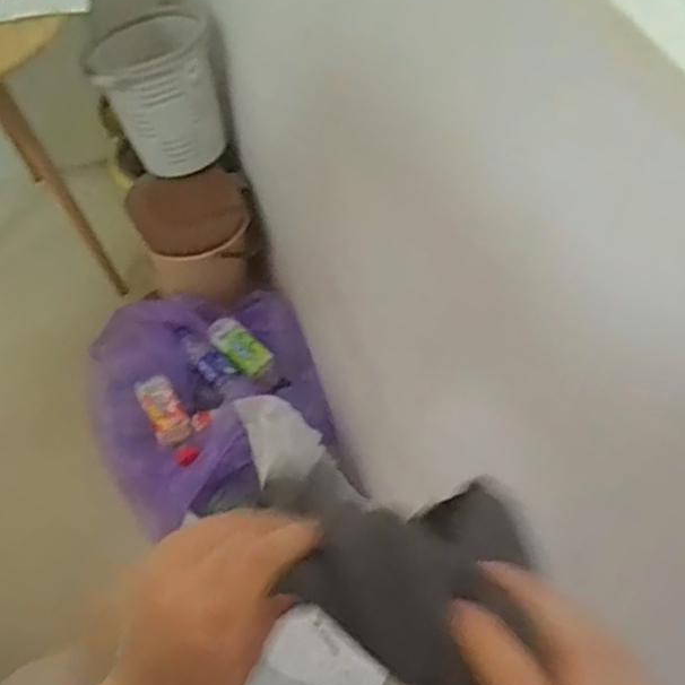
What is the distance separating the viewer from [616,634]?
0.829 ft

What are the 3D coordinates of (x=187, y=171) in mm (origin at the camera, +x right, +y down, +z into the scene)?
(-335, -369, 1539)

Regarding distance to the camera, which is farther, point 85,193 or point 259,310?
point 85,193

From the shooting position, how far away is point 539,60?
62.9cm

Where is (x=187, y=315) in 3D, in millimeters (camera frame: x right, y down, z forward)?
(-347, -59, 1586)

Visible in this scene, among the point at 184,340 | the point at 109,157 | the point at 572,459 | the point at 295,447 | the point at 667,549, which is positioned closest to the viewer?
the point at 667,549

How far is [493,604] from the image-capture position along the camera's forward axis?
0.873 ft

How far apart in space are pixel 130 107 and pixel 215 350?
0.511 meters

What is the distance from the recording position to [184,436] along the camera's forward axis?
144.3cm

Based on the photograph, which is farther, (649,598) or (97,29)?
(97,29)

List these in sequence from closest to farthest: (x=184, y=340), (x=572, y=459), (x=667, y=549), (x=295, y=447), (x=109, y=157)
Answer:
(x=667, y=549) < (x=572, y=459) < (x=295, y=447) < (x=184, y=340) < (x=109, y=157)

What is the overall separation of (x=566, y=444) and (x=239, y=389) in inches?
38.21

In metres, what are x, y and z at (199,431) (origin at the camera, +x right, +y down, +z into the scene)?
(-0.291, 0.181, 1.446)

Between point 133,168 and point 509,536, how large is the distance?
1601 millimetres

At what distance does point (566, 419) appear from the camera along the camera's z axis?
2.002ft

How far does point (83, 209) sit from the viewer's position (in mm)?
1728

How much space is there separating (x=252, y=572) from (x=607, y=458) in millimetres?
348

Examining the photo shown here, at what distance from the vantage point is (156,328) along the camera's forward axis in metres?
1.550

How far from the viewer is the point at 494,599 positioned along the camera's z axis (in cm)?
26.7

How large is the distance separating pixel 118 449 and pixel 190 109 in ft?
2.312

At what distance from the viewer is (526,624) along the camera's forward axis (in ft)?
0.852

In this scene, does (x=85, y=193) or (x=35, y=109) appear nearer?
(x=35, y=109)

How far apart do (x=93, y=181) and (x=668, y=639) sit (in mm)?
1601
